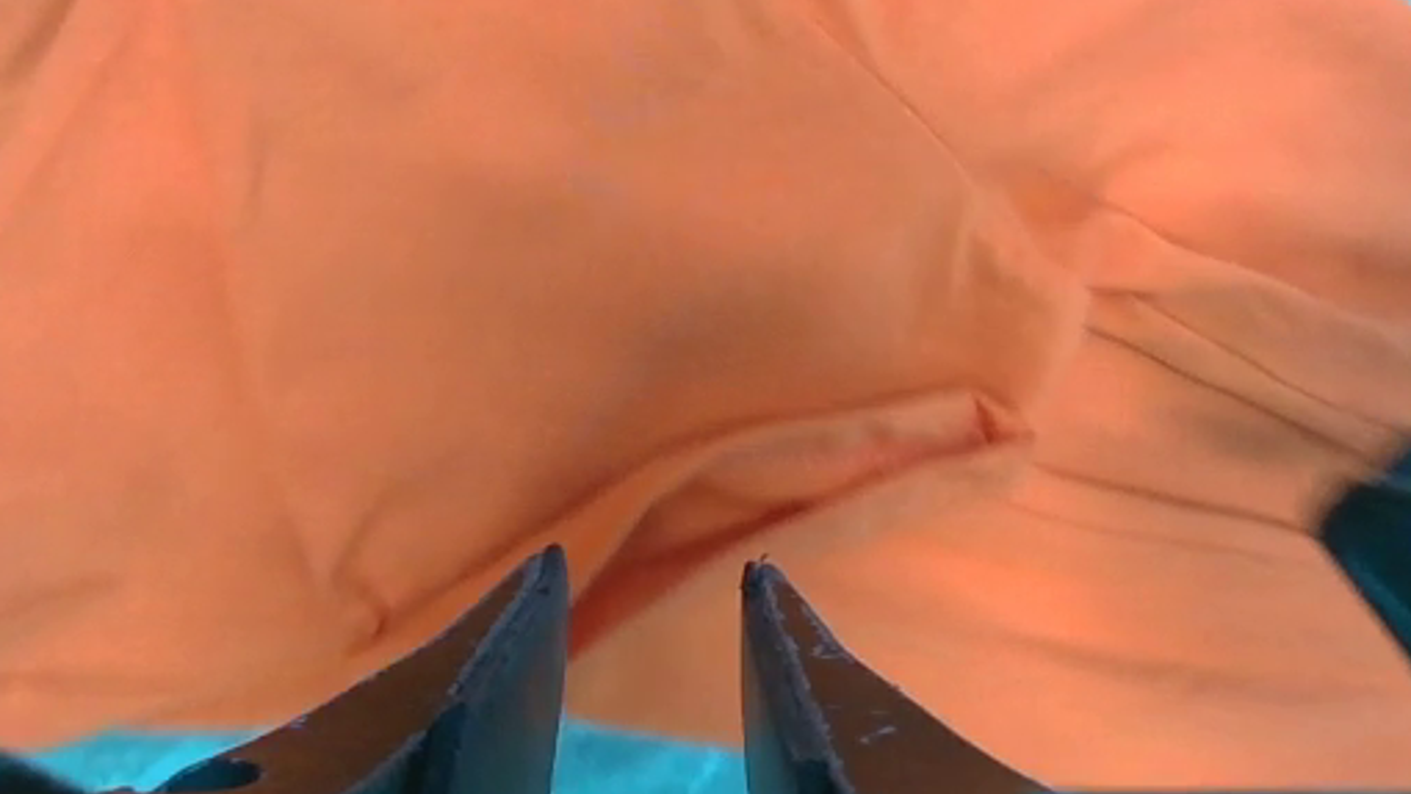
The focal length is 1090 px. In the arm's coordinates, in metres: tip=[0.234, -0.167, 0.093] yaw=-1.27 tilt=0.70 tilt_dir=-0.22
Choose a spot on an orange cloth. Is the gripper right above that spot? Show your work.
Orange cloth: pixel (363, 192)
Going straight down, the gripper lands at: (518, 438)
Error right in the picture ≈ -0.027 m
Error up in the picture ≈ 0.049 m
Picture right, in the arm's axes = (cos(yaw), sin(yaw)) = (cos(-1.27), sin(-1.27)) = (0.296, -0.955)
Picture up, in the arm's axes = (-sin(yaw), cos(yaw)) = (0.955, 0.296)
Move = error right · picture right + error up · picture up = -0.027 · (0.296, -0.955) + 0.049 · (0.955, 0.296) = (0.039, 0.040) m
New position = tip + move = (0.234, -0.167) + (0.039, 0.040) = (0.273, -0.127) m
Length of the move = √(0.039² + 0.040²) = 0.056 m
Lined up (within 0.02 m)? 0.056 ≥ 0.02, so no
